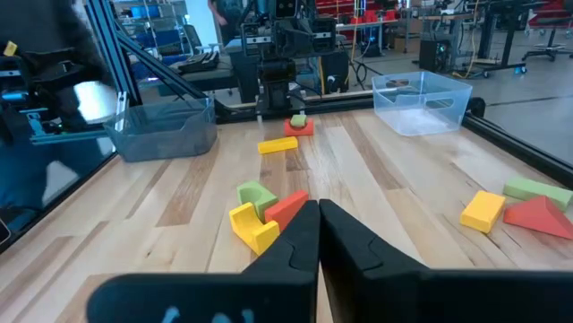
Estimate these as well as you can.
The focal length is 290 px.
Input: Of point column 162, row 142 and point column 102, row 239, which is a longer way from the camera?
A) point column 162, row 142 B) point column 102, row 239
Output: A
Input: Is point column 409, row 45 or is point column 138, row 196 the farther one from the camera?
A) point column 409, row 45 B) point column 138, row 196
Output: A
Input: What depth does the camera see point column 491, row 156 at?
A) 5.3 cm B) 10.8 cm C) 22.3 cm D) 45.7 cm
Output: D
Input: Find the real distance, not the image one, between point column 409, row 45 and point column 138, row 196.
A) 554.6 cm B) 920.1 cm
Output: A
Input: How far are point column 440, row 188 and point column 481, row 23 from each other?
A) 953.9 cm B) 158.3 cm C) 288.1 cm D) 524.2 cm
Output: D
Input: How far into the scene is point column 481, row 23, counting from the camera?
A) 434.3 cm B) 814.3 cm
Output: A
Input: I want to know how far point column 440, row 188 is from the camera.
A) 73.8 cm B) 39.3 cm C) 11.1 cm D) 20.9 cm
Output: B
